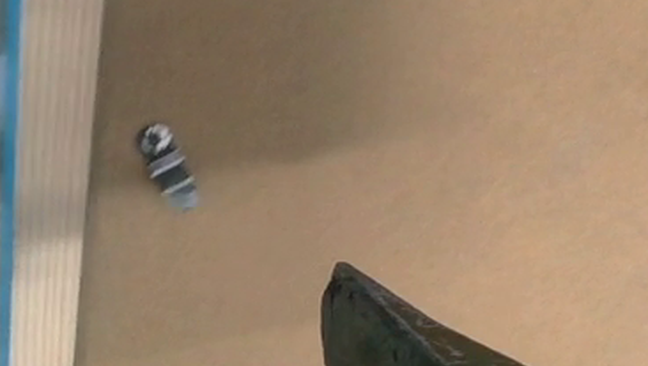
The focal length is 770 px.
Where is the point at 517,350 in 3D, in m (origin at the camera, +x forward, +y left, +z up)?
(0.255, -0.059, -0.053)

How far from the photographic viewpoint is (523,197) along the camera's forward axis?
0.22 metres

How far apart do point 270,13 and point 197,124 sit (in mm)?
29

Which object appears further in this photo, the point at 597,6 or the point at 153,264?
the point at 597,6

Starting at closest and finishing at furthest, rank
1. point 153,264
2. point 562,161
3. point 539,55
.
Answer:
point 153,264 < point 539,55 < point 562,161

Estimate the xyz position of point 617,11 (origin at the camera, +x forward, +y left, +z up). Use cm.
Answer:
(20.7, -7.1, 4.3)

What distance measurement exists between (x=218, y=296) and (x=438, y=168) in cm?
6.5

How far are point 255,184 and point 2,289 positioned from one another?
6.6cm

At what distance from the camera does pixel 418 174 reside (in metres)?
0.20

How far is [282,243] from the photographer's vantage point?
0.19 meters

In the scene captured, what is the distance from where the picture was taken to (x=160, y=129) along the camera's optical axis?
0.16 metres

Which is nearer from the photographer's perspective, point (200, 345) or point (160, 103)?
point (160, 103)

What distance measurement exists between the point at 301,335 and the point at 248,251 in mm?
35

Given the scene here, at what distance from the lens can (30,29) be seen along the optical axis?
146mm

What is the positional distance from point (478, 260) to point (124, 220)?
0.352 feet

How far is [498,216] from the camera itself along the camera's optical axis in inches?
8.81

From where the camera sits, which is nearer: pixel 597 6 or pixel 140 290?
pixel 140 290

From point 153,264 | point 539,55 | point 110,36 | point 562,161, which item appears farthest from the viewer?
point 562,161

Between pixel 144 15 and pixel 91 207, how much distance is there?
45 millimetres

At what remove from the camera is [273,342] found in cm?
20.6

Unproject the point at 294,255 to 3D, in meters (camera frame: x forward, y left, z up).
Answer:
(0.196, 0.008, -0.018)

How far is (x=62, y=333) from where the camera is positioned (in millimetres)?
181

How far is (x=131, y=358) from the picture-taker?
0.19m
